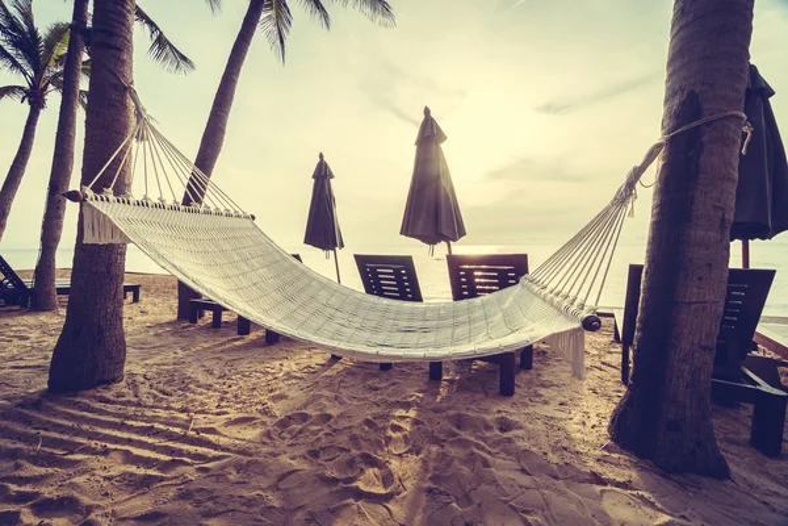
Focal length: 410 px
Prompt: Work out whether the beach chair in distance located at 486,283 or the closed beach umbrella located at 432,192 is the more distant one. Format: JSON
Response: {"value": "closed beach umbrella"}

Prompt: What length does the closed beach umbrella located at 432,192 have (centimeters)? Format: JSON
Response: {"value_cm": 132}

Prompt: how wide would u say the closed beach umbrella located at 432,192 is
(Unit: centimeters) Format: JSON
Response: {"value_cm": 44}

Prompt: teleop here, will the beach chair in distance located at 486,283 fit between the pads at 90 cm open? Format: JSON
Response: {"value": true}

